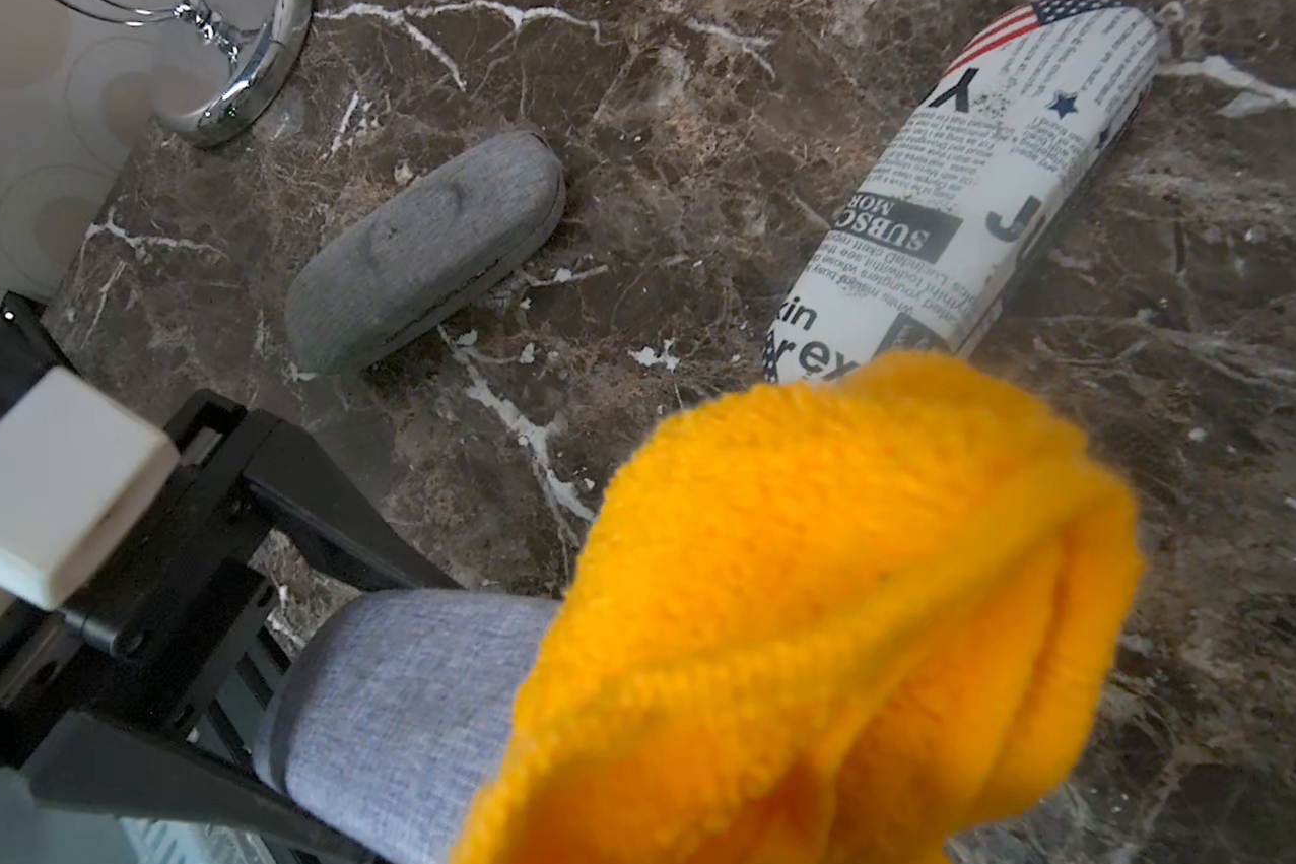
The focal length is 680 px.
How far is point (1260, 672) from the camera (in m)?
0.193
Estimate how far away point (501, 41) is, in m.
0.381
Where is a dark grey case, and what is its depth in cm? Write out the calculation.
Pixel: (429, 254)
Edges: (290, 351), (558, 158)
Size in the image = sqrt((558 - 290)^2 + (351 - 158)^2) = 330 px
Actual size ≈ 16.6 cm
Distance from the camera = focal length * actual size / size in the image = 680 * 16.6 / 330 = 34.2 cm
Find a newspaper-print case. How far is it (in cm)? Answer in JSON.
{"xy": [975, 198], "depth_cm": 21.6}
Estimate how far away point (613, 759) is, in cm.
7.5
